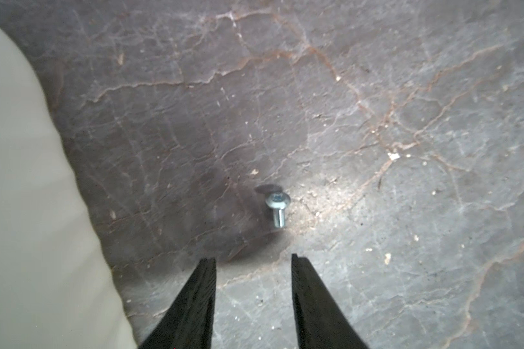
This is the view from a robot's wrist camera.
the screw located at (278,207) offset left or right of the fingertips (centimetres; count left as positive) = -1.4
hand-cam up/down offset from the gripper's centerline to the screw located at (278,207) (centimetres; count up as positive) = +1.5
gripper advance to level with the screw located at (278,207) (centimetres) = 2.2
